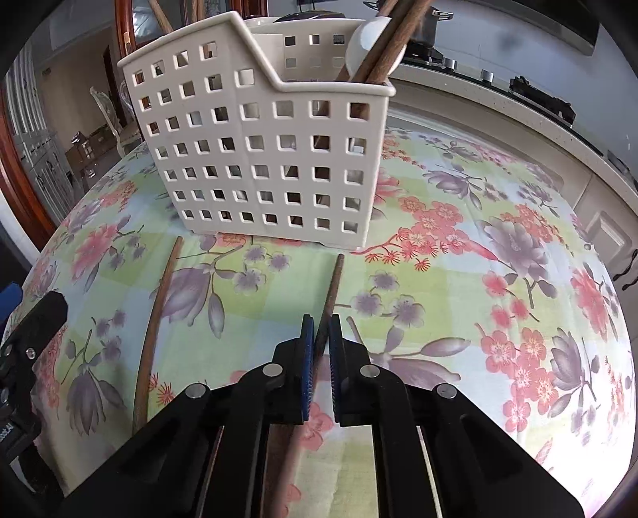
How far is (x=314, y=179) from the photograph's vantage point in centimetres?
12.7

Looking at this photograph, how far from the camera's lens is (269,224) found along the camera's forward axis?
15.9cm

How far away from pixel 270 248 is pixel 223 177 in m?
0.06

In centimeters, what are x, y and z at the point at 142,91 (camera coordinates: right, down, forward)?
(-10.0, -9.8, 8.5)

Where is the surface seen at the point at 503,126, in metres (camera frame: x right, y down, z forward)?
(0.390, -0.294, 0.356)

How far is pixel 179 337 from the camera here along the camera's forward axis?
12.8 centimetres

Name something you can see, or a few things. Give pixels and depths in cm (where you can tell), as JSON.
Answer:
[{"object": "floral tablecloth", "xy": [478, 287], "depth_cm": 14.8}, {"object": "white spoon", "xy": [370, 43]}, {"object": "cream perforated utensil holder", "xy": [271, 151], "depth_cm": 11.5}]

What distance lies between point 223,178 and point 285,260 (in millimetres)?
68

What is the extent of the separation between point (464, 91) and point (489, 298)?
1.533 ft

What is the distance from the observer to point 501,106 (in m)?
0.32

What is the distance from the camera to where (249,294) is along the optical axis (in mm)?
148

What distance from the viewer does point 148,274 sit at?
159 millimetres

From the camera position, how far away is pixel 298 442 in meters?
0.09

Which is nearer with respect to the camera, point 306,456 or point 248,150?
point 306,456

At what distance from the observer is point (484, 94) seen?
12.72 inches

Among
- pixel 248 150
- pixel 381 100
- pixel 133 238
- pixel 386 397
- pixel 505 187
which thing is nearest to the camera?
pixel 386 397

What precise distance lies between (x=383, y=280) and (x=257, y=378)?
0.10 metres

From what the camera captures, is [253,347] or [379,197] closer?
[253,347]
